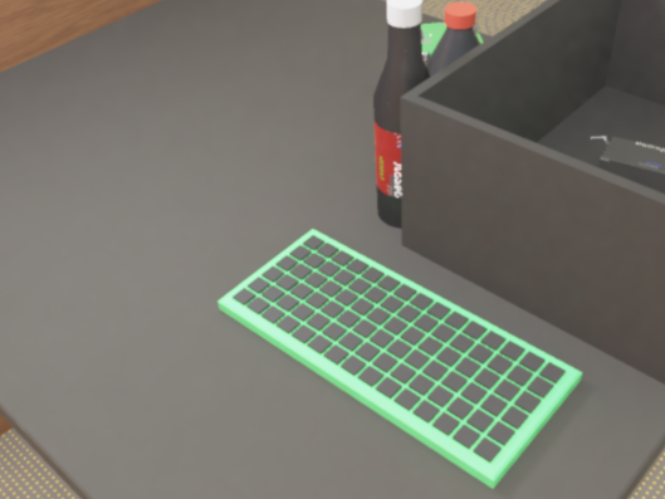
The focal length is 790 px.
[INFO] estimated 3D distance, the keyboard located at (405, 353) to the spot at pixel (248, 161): 35.6 centimetres.
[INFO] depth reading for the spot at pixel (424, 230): 75.9 centimetres.
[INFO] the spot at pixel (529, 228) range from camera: 65.9 centimetres.
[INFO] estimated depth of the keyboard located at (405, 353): 66.9 centimetres.
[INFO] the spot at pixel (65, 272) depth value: 80.1 centimetres.
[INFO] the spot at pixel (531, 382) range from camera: 63.6 centimetres.
